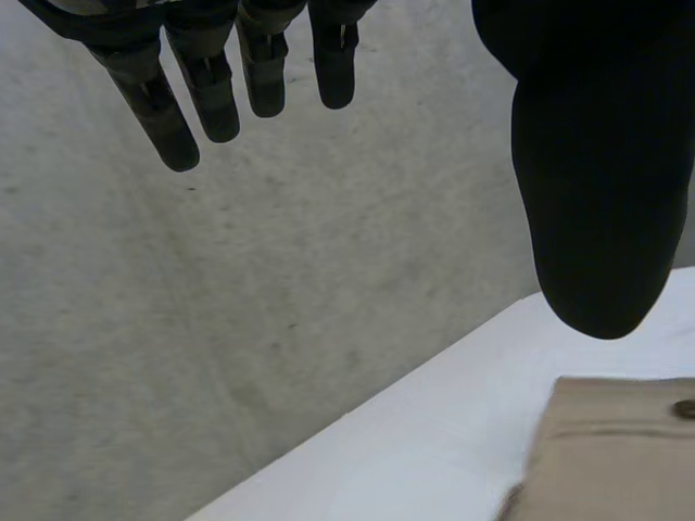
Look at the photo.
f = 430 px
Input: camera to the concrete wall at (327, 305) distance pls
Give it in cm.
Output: About 71.3cm
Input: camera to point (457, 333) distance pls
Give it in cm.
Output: About 82.2cm
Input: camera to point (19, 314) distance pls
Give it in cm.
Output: About 52.7cm
